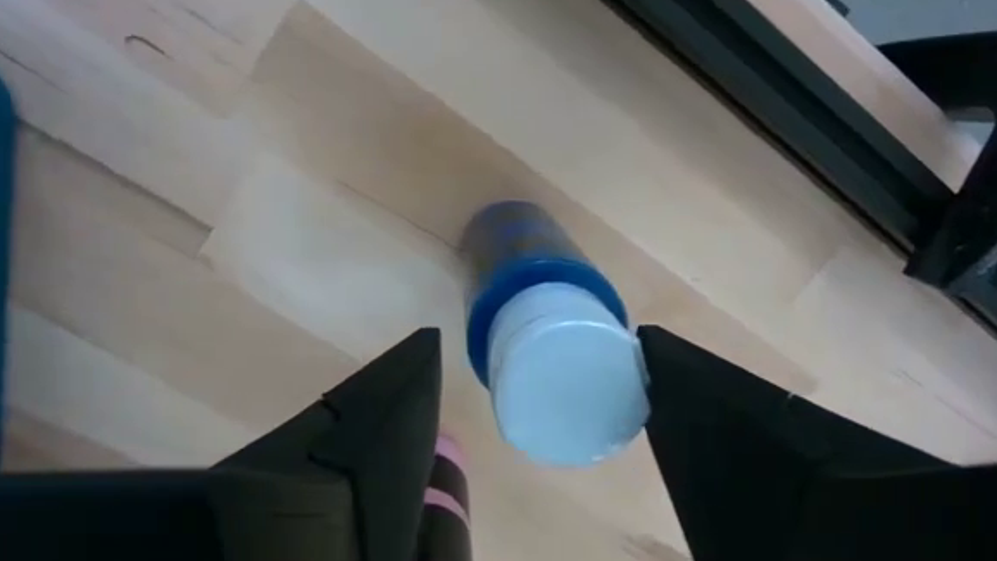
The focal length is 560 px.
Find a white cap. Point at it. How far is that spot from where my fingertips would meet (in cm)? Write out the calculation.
Where the fingertips would meet: at (551, 354), depth: about 10.9 cm
White cap: at (566, 368), depth: about 9.0 cm
Forward = object depth - fingertip depth = 9.0 - 10.9 = -1.9 cm
Right of the fingertips: about 0.1 cm
Down from the fingertips: about -0.1 cm
Straight-line distance = sqrt(forward^2 + right^2 + down^2) = sqrt((-1.9)^2 + 0.1^2 + (-0.1)^2) = 1.9 cm
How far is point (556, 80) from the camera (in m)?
0.174
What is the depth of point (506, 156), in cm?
17.9
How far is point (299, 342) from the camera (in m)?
0.190
